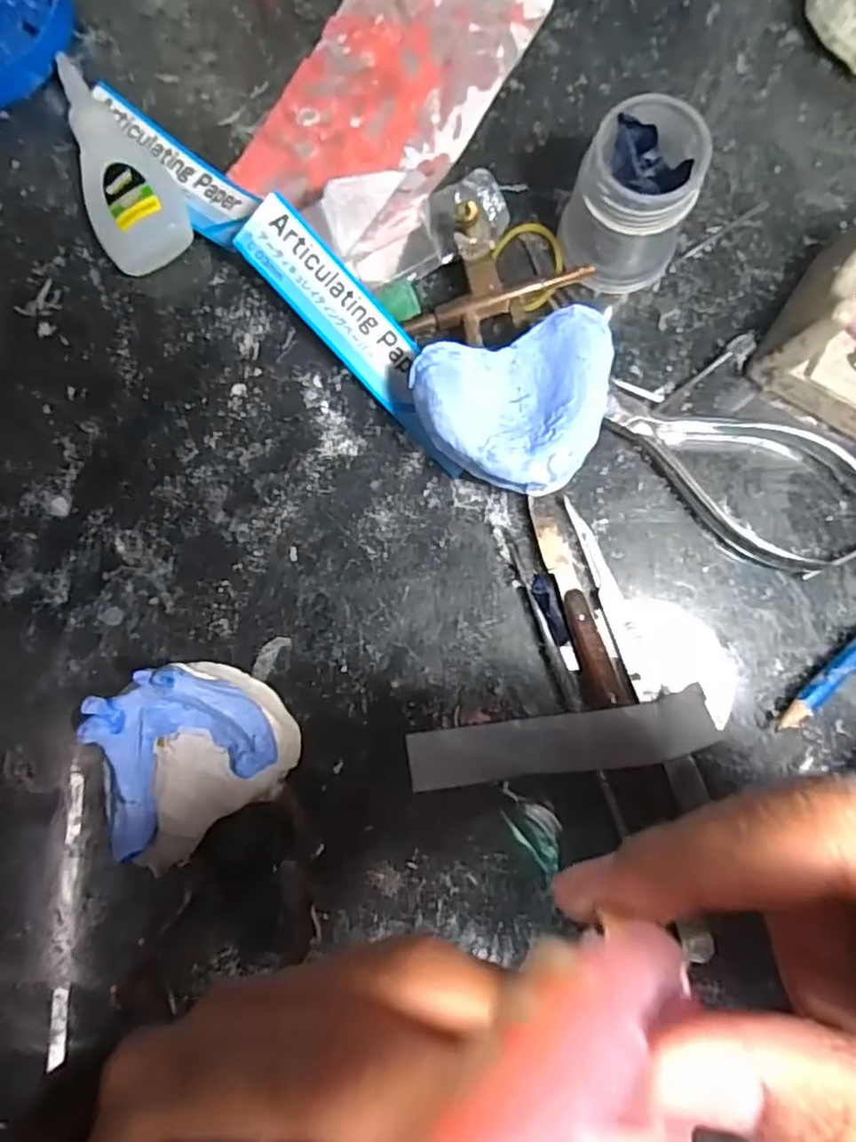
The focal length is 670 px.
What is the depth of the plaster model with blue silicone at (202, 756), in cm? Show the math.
Opposite edges: (108, 832), (300, 728)
Actual size ≈ 7.7 cm
Apparent size = √((300 − 108)² + (832 − 728)²) = 218 px
Depth = focal length × actual size / apparent size = 670 × 7.7 / 218 = 23.7 cm
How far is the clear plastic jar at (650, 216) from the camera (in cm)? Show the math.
Opposite edges: (677, 98), (594, 292)
Actual size ≈ 7.5 cm
Apparent size = √((677 − 594)² + (292 − 98)²) = 211 px
Depth = focal length × actual size / apparent size = 670 × 7.5 / 211 = 23.8 cm
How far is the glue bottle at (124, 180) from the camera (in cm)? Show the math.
Opposite edges: (59, 53), (166, 267)
Actual size ≈ 9.3 cm
Apparent size = √((166 − 59)² + (267 − 53)²) = 239 px
Depth = focal length × actual size / apparent size = 670 × 9.3 / 239 = 26.1 cm
